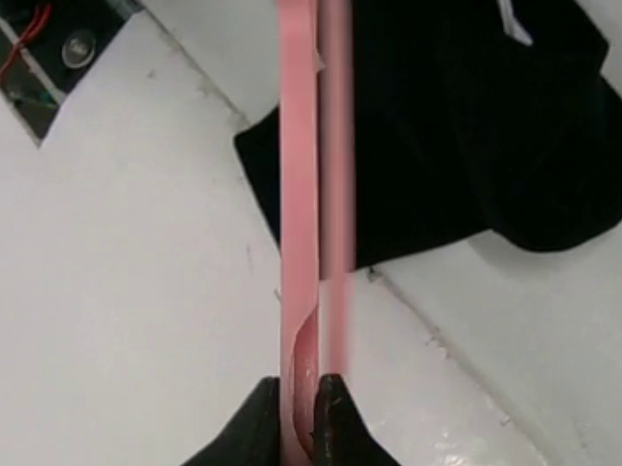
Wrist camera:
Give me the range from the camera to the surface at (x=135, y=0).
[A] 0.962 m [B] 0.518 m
[B]
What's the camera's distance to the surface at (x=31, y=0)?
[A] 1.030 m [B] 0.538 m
[B]
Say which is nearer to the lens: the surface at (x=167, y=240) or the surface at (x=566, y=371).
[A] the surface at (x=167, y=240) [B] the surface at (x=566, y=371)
[B]
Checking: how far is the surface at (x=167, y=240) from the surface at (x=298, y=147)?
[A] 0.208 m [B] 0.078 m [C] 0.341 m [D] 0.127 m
[C]
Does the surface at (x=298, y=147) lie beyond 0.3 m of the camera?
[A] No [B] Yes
[A]
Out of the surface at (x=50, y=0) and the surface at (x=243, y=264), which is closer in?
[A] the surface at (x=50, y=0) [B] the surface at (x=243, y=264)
[B]
